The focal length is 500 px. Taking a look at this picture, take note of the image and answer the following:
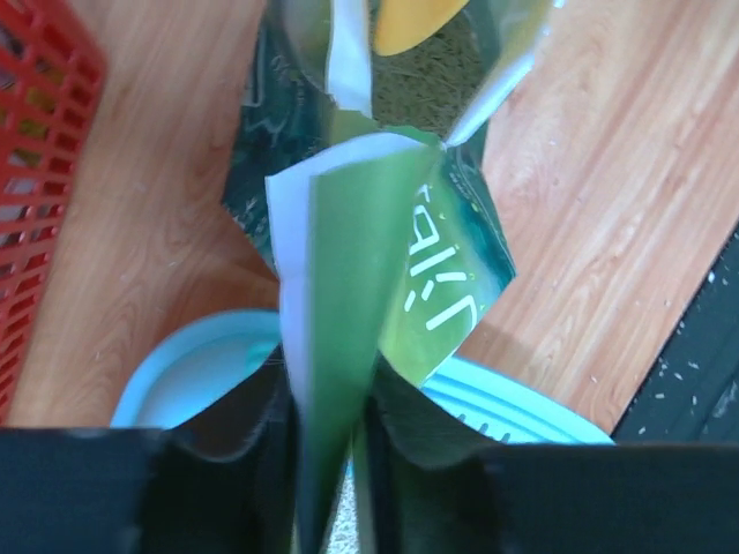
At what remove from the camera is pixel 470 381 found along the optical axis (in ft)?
0.935

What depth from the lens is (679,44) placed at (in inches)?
14.68

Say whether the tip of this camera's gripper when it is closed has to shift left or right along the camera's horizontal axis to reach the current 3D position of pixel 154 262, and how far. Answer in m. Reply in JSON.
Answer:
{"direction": "left", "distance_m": 0.140}

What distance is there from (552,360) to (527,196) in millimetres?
129

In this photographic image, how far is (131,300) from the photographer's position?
13.55 inches

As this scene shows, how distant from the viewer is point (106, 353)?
1.141 feet

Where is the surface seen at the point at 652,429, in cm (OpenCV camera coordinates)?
(22.9, 12.5, 42.0)

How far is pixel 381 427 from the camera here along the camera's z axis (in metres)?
0.084

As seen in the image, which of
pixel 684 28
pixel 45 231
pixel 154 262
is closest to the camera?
pixel 45 231

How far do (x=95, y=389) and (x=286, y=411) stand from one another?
321mm

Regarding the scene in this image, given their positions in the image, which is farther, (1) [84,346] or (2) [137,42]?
(1) [84,346]

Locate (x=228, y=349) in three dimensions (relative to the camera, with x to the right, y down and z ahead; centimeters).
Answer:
(-7.4, 3.8, 25.5)

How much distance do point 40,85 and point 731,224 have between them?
471 mm

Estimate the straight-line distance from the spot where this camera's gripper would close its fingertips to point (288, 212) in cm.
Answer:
6.5

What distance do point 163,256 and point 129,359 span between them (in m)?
0.081

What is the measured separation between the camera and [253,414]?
0.083 m

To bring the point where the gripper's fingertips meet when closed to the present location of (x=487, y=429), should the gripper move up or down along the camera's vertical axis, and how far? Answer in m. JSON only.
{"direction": "down", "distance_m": 0.066}

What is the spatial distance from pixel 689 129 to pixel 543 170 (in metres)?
0.115

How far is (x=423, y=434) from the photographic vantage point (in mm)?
77

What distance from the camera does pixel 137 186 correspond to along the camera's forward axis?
1.091ft

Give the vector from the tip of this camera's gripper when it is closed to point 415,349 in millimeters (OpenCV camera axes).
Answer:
(29, 7, 35)

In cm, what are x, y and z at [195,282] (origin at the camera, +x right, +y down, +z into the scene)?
(-12.5, 0.4, 34.9)

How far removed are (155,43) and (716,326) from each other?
1.531ft

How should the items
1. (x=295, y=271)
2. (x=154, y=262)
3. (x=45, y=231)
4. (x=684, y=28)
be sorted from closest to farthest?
(x=295, y=271) < (x=45, y=231) < (x=154, y=262) < (x=684, y=28)

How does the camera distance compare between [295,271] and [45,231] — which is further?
[45,231]

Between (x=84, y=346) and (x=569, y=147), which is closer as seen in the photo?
(x=84, y=346)

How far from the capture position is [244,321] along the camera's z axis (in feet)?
0.862
